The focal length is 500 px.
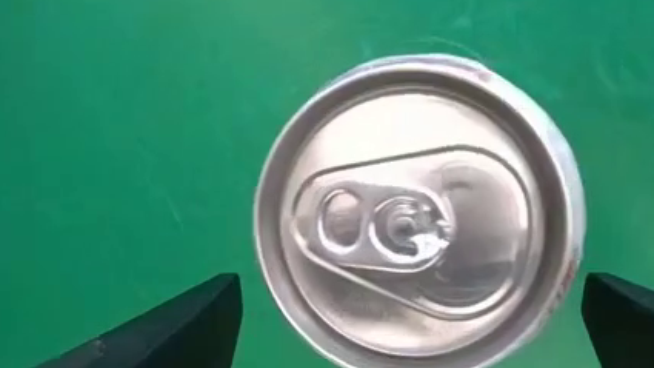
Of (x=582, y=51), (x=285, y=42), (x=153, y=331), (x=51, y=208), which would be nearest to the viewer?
(x=153, y=331)

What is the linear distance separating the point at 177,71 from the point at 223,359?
16.7 centimetres

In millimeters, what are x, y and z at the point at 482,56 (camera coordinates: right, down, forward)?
(62, -50, 196)

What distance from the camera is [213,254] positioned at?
0.233 m

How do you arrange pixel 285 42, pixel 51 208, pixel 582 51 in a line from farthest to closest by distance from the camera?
1. pixel 51 208
2. pixel 285 42
3. pixel 582 51

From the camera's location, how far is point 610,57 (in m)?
0.182

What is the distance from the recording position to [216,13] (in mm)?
228

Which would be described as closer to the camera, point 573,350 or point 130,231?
point 573,350

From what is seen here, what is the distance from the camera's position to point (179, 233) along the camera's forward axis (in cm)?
23.7

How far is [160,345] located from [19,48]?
23.7cm

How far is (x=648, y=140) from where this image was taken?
17.9cm

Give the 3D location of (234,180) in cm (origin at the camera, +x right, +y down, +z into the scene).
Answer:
(-4.0, -0.1, 22.8)

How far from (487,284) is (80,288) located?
220 mm

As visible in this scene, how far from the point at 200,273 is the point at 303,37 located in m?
0.115

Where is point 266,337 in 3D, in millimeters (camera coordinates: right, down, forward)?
(-27, 70, 227)

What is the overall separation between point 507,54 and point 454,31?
0.023 m

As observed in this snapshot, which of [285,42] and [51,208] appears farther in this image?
[51,208]

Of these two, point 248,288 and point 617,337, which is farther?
point 248,288

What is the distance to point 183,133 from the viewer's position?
0.234m

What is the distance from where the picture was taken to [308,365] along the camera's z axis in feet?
0.726

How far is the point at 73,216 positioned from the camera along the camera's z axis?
25.4 centimetres

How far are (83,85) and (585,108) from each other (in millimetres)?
222

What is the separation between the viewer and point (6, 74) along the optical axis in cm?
26.1
